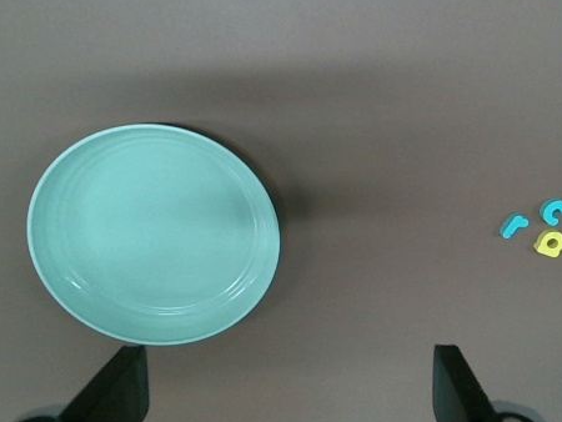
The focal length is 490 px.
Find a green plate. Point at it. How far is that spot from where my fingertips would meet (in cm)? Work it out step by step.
Where the fingertips would meet: pixel (292, 355), depth ≈ 16.4 cm
Green plate: pixel (152, 232), depth ≈ 41.0 cm
Forward = object depth - fingertip depth = 41.0 - 16.4 = 24.6 cm
Right of the fingertips ≈ -13.3 cm
Down from the fingertips ≈ -1.1 cm
Distance = √(forward² + right² + down²) = √(24.6² + (-13.3)² + (-1.1)²) = 28.0 cm
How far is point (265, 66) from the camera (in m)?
0.38
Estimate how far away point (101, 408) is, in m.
0.12
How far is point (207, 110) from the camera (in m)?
0.39
